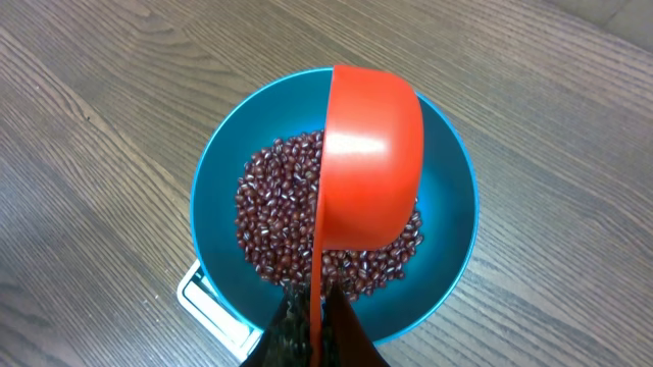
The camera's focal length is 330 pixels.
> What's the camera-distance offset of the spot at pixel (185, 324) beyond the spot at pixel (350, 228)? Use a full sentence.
Behind the spot at pixel (350, 228), at a greater camera distance, sits the spot at pixel (185, 324), by 17.7 cm.
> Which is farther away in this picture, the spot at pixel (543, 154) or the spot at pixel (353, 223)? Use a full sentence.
Between the spot at pixel (543, 154) and the spot at pixel (353, 223), the greater distance from the camera belongs to the spot at pixel (543, 154).
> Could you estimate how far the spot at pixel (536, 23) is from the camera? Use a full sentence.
The distance from the camera to the spot at pixel (536, 23) is 32.3 cm.
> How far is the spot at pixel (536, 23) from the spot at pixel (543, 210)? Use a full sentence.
The distance of the spot at pixel (536, 23) from the spot at pixel (543, 210) is about 18.7 cm.
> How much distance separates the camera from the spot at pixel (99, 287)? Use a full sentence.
The camera sees the spot at pixel (99, 287) at a depth of 29.5 cm.
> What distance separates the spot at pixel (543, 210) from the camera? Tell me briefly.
The spot at pixel (543, 210) sits 27.5 cm from the camera.
